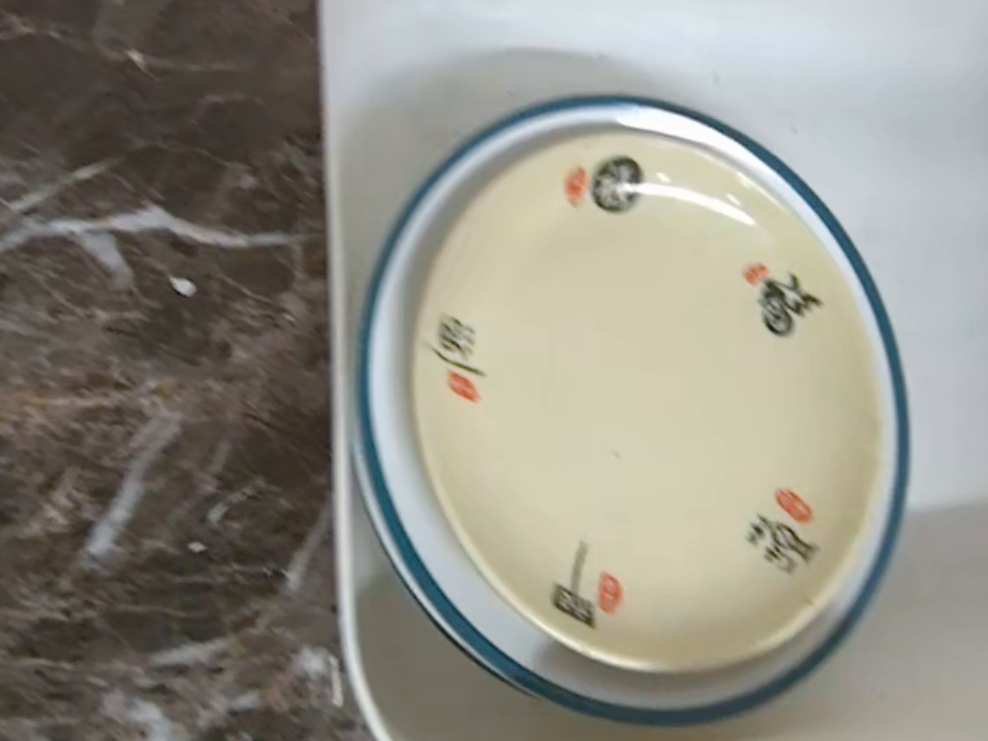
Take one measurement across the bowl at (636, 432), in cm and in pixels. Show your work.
Actual span: about 17.3 cm
Edge pixels: (628, 718), (638, 101)
Span in the image = sqrt((638 - 628)^2 + (718 - 101)^2) = 617 px
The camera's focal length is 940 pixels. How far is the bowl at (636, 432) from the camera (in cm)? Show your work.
Depth = focal length * actual span / span in the image = 940 * 17.3 / 617 = 26.4 cm
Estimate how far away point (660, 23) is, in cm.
36.3
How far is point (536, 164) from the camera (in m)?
0.29
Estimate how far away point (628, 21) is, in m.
0.36
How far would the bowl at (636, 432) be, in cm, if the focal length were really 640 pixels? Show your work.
Depth = focal length * actual span / span in the image = 640 * 17.3 / 617 = 17.9 cm
